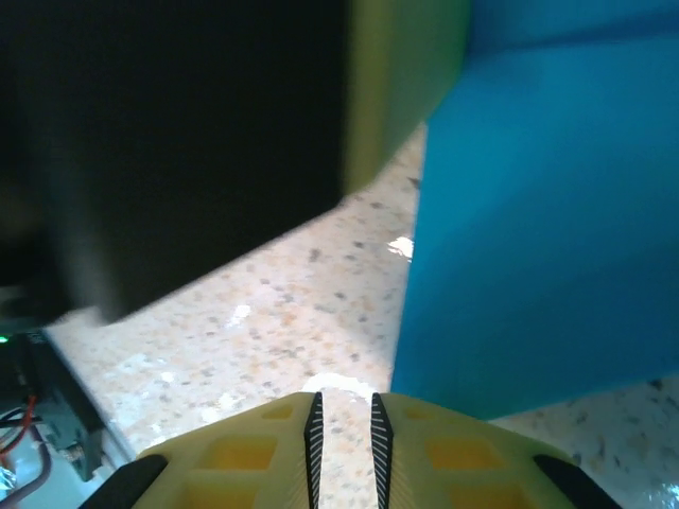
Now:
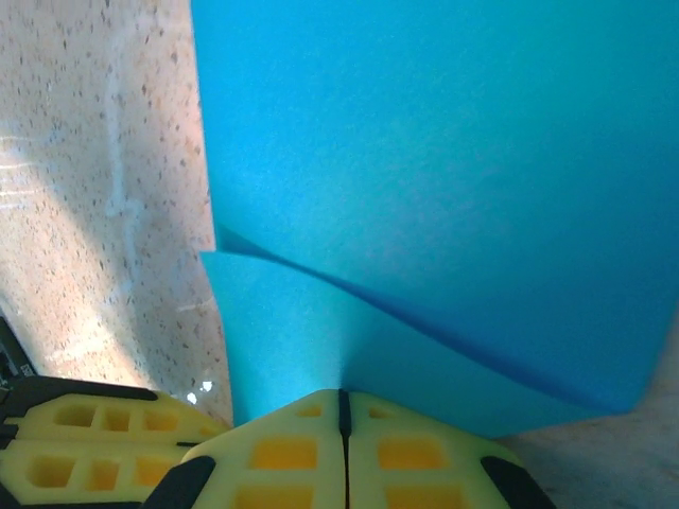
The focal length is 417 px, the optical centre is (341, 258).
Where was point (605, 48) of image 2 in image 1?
out of view
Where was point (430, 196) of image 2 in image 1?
out of view
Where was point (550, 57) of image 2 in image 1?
out of view
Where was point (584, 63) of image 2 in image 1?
out of view
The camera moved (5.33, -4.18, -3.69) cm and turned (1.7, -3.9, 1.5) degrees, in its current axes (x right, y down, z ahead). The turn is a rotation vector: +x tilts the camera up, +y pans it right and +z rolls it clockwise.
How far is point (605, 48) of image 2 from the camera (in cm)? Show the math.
In image 1: out of view, so can't triangulate
Depth ≈ 4.9 cm
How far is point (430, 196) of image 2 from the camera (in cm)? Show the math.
In image 1: out of view, so can't triangulate
Depth ≈ 6.8 cm
